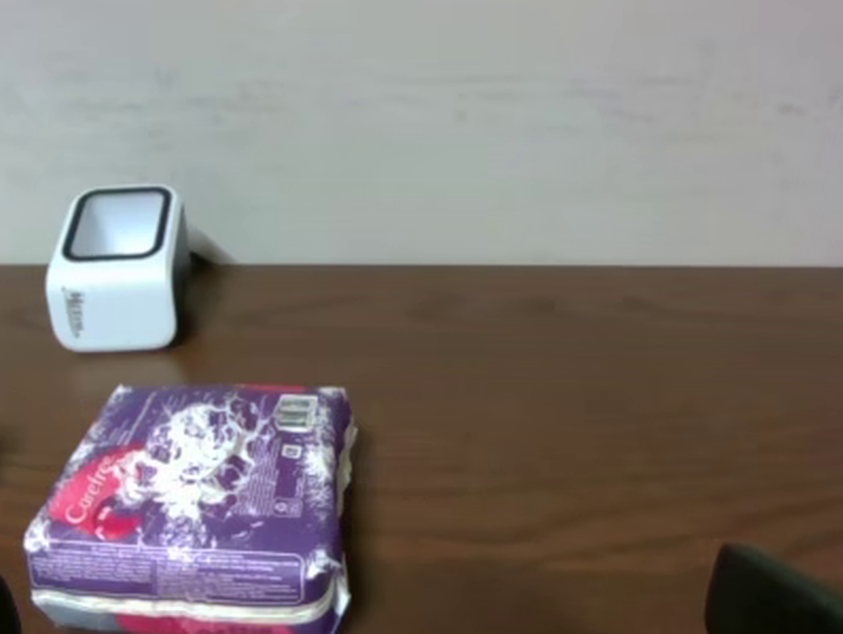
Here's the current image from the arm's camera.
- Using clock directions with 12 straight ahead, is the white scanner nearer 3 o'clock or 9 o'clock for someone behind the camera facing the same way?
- 9 o'clock
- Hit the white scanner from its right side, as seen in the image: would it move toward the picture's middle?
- No
